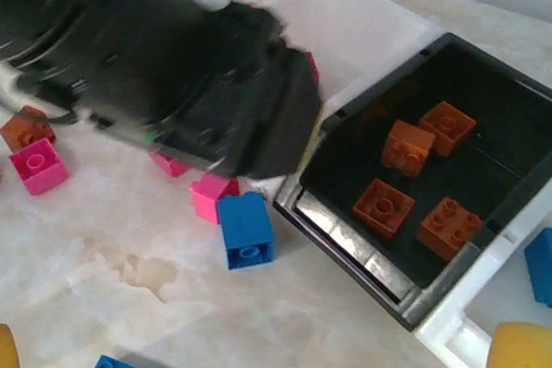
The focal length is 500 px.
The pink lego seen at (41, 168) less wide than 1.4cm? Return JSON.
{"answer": false}
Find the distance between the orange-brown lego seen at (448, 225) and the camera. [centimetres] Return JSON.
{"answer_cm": 33.5}
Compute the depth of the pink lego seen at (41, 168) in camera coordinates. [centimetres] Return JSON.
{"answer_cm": 37.5}
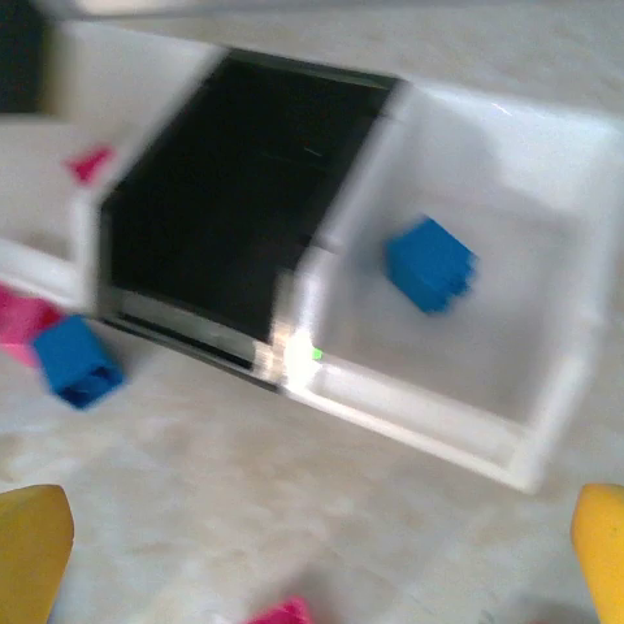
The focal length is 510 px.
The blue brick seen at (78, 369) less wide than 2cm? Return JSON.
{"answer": false}
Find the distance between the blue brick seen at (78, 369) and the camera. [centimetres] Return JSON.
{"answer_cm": 26.9}
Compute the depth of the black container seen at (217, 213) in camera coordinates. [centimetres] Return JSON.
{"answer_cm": 34.8}
